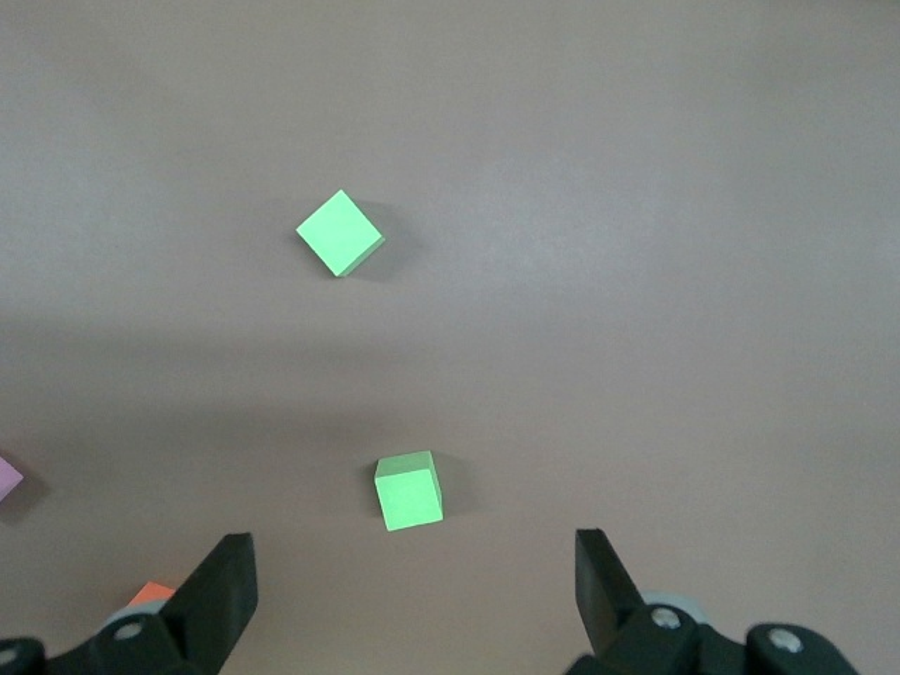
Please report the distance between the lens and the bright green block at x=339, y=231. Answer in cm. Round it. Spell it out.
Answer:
fifty-three centimetres
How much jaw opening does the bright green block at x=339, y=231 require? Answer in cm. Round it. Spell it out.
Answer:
six centimetres
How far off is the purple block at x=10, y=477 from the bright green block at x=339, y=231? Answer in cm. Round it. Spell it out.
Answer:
forty-seven centimetres
